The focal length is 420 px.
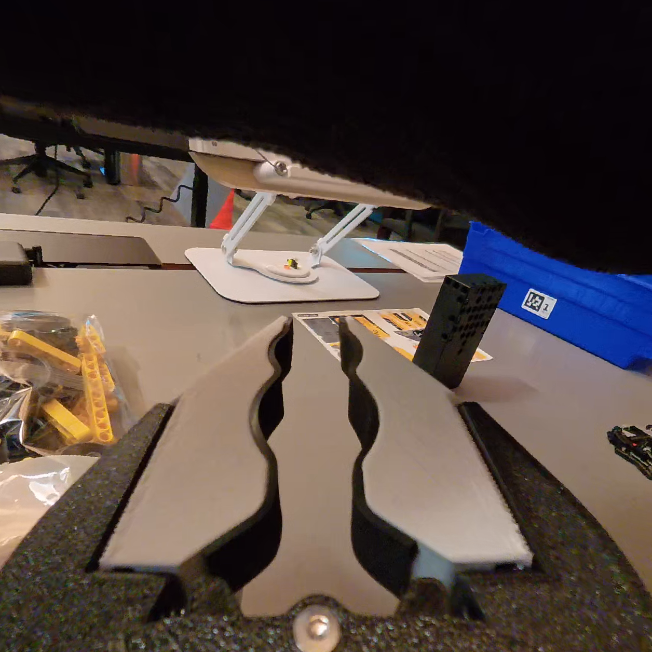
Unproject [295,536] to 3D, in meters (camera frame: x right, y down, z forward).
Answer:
(-0.016, 0.111, 0.208)

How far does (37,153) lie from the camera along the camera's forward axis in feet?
10.578

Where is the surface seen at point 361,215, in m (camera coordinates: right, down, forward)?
(0.043, -0.133, 0.540)

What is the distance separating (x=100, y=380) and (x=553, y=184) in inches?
9.94

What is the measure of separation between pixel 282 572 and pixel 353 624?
16.2cm

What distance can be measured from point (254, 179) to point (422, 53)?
1.129 feet

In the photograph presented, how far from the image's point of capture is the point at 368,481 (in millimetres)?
74

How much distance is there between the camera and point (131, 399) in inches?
10.80

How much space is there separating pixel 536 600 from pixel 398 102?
0.075 m

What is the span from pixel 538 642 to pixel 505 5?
0.083 m

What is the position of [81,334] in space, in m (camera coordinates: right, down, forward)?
(-0.166, 0.008, 0.280)

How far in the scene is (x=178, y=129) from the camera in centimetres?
7.2

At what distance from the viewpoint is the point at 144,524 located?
0.065m

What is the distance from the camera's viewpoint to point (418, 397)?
96 millimetres

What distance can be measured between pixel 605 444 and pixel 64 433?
0.410m

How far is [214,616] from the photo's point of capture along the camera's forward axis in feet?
0.170

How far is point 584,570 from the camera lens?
0.060 meters

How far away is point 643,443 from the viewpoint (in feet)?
1.195
